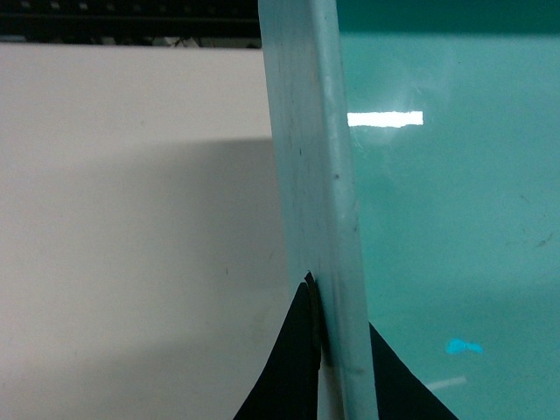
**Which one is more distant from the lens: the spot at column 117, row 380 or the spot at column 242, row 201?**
The spot at column 242, row 201

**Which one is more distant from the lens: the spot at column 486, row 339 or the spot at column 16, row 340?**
The spot at column 16, row 340

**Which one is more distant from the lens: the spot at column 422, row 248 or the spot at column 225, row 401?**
The spot at column 225, row 401

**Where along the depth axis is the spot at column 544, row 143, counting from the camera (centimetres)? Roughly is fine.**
Around 19 cm

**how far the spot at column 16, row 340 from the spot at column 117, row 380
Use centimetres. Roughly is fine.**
Around 6 cm

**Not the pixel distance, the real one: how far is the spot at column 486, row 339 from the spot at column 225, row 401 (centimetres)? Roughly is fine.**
Around 15 cm

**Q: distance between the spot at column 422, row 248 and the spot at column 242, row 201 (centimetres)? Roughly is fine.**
Around 14 cm

